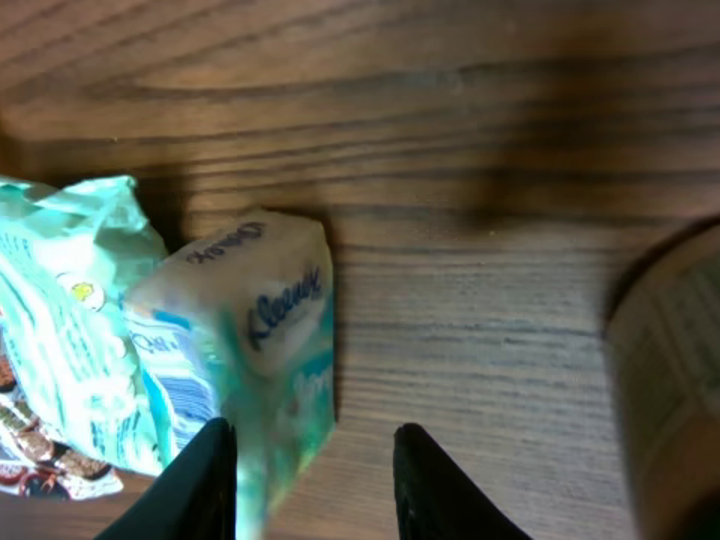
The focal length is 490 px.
Tell me the distance from the viewpoint to pixel [479, 305].

about 125 mm

Checking: how far is pixel [308, 135] from my camera right now?

about 119 mm

Please determine whether pixel [489, 482] is closer to the camera than pixel [309, 33].

no

Measure how far pixel [17, 386] and pixel [489, 482] are from each other.

about 166 mm

Tell me the distance from the viewpoint to pixel [324, 179].

about 122 mm

Is the distance from the camera to pixel [17, 386] greater than the distance to pixel [237, 200]?

yes

What's the length of the vector from pixel [308, 135] to pixel [309, 33]?

about 23 mm

